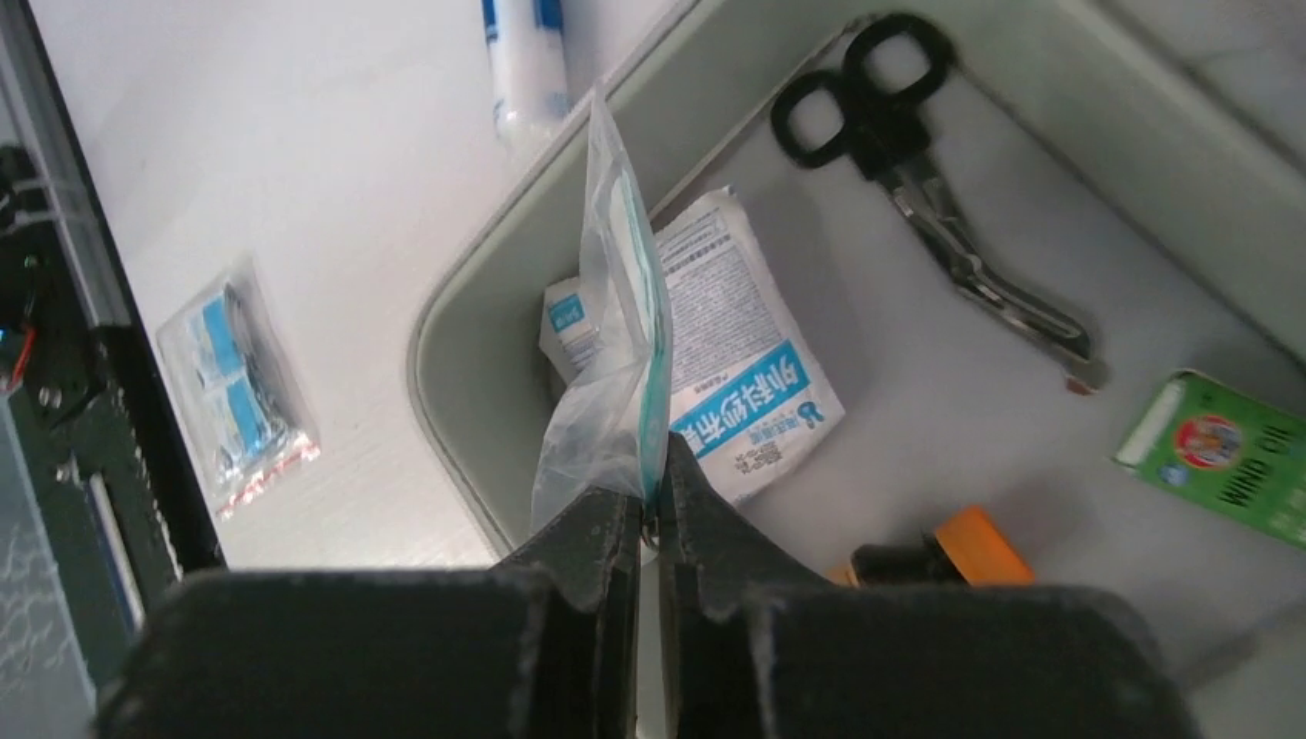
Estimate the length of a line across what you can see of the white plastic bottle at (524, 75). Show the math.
Real size ≈ 3.0 cm
Edge pixels: (493, 78), (564, 72)
Apparent size = sqrt((564 - 493)^2 + (78 - 72)^2) = 71 px
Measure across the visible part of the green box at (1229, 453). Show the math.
Real size ≈ 3.2 cm
Edge pixels: (1207, 506), (1253, 399)
Apparent size = sqrt((1253 - 1207)^2 + (506 - 399)^2) = 116 px
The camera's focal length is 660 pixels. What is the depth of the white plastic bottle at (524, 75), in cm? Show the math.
Depth = focal length * real size / apparent size = 660 * 3.0 / 71 = 27.9 cm
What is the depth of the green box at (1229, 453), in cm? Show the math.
Depth = focal length * real size / apparent size = 660 * 3.2 / 116 = 18.2 cm
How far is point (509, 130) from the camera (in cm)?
28.1
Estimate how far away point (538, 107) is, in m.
0.276
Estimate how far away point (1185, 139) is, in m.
0.155
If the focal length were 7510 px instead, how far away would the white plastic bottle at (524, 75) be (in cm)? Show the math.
Depth = focal length * real size / apparent size = 7510 * 3.0 / 71 = 317.3 cm
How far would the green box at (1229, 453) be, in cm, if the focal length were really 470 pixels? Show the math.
Depth = focal length * real size / apparent size = 470 * 3.2 / 116 = 13.0 cm
